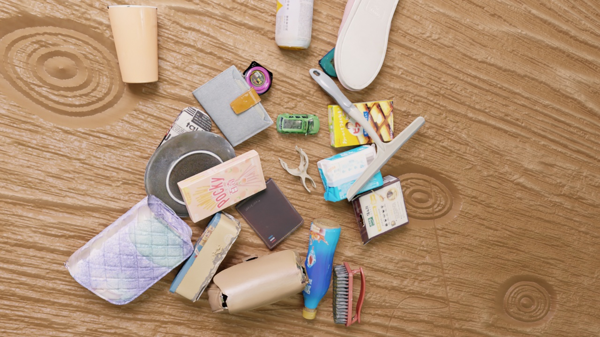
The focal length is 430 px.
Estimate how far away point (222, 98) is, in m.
0.780
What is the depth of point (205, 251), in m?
0.800
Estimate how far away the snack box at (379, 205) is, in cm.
95.2
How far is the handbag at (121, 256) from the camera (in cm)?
77.8
